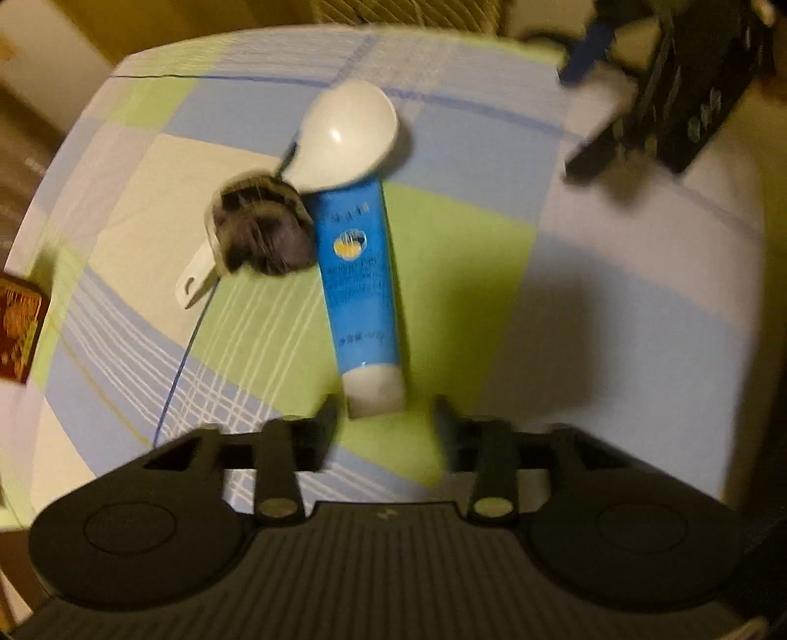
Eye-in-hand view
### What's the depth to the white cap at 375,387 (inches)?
6.1 inches

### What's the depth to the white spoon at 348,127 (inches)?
7.7 inches

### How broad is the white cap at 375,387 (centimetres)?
2.6 centimetres

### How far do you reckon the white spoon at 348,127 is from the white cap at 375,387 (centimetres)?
14.7 centimetres

